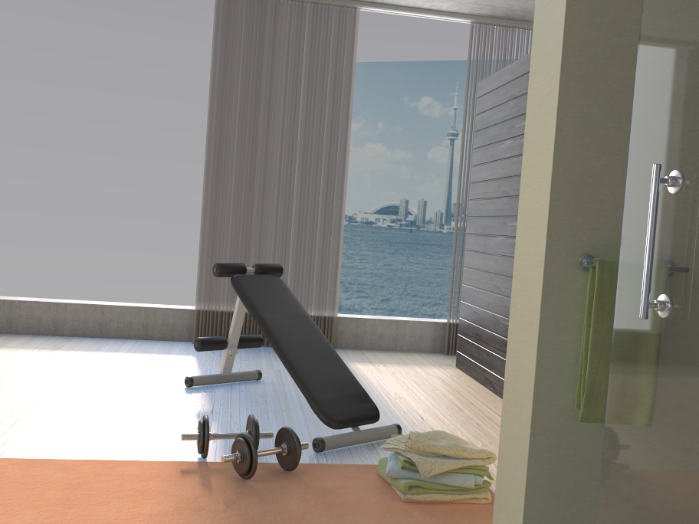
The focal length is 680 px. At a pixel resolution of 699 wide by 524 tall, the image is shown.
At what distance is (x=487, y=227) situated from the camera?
15.4 feet

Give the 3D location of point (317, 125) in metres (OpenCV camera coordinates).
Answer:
(-0.25, -1.08, 5.34)

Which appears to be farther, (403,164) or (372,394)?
(403,164)

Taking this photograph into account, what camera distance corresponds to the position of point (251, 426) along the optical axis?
2845mm

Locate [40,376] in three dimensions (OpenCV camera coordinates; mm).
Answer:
(-1800, 666, 3957)

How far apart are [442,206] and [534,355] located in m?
33.4

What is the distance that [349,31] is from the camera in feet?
17.5

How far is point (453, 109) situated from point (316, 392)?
108 ft

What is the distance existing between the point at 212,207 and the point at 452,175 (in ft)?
99.4

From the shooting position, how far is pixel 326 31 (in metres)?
5.33

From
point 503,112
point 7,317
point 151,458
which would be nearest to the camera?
point 151,458

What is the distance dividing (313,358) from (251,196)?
2.21m

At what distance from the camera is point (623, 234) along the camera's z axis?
4.85 ft

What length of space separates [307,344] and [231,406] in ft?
1.82

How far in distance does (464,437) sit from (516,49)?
348cm

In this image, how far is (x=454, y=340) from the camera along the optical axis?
18.5 feet

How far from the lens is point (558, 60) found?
1778 mm

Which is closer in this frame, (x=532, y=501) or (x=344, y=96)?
(x=532, y=501)

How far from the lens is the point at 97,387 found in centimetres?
382

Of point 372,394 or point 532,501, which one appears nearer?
point 532,501

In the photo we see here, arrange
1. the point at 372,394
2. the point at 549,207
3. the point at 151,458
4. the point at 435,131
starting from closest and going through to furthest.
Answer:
the point at 549,207
the point at 151,458
the point at 372,394
the point at 435,131

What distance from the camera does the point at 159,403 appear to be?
3.59 meters

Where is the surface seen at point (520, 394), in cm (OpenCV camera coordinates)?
(47, 37, 189)
